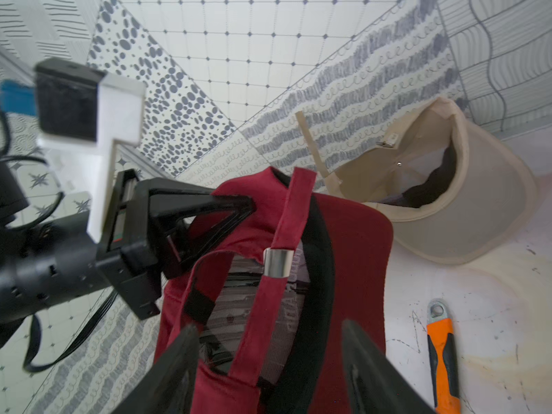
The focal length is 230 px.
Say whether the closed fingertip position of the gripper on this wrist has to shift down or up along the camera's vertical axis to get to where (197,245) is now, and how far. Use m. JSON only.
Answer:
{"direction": "up", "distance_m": 0.019}

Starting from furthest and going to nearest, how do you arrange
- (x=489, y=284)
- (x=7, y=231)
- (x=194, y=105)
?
(x=194, y=105)
(x=489, y=284)
(x=7, y=231)

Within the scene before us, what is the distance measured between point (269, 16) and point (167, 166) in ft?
1.85

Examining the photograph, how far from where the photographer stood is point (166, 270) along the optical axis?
176 mm

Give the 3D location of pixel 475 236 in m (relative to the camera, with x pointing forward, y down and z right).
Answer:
(0.332, 0.038, 0.274)

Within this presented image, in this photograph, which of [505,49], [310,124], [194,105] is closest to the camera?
[505,49]

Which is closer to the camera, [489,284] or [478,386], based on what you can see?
[478,386]

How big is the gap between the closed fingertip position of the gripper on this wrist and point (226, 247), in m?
0.10

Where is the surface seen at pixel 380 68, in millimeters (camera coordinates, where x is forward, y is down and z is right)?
(392, -217, 174)

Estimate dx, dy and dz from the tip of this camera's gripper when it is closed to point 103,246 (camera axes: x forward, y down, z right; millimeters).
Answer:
(36, -28, -98)

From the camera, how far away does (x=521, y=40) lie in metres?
0.33

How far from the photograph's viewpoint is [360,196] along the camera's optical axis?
476 mm

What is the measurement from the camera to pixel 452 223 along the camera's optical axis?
13.68 inches

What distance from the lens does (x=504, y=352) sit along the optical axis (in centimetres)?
26.9

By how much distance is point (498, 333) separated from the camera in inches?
11.01

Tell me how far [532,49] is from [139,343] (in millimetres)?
1013

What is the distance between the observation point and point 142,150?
0.75 metres

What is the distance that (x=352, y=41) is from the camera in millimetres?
374

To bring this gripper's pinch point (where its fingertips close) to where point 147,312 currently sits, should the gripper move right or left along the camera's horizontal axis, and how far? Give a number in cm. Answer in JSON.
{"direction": "left", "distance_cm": 8.5}

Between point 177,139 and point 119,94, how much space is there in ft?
1.98

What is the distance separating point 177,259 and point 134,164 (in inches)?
28.77

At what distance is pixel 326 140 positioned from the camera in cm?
52.9

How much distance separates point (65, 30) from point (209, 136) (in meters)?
0.37

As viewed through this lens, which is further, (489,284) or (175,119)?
(175,119)

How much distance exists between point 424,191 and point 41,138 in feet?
1.59

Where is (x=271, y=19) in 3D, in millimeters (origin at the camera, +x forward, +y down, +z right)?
(378, -290, -8)
